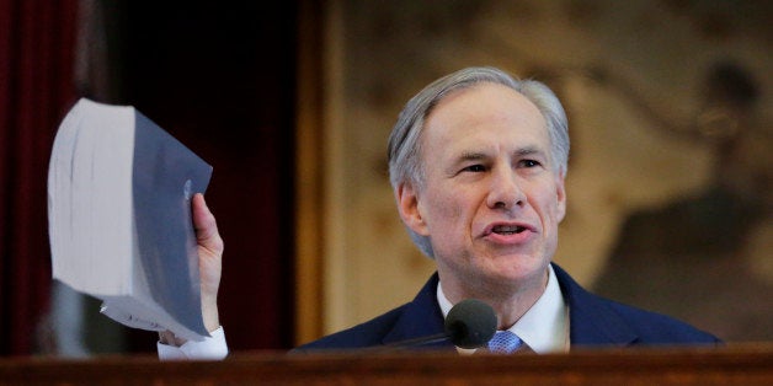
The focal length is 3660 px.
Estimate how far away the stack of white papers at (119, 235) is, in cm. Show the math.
Edge pixels: (130, 107), (130, 326)
Physical size across the line of sight ≈ 20.0 cm
Size in pixels = 326 - 107 = 219 px
Distance from the camera = focal length × physical size / size in pixels = 3660 × 20.0 / 219 = 334.2 cm
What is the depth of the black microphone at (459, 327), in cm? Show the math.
Edge pixels: (387, 344), (487, 344)
Physical size across the line of sight ≈ 9.3 cm
Size in pixels = 487 - 387 = 100 px
Distance from the camera = focal length × physical size / size in pixels = 3660 × 9.3 / 100 = 340.4 cm
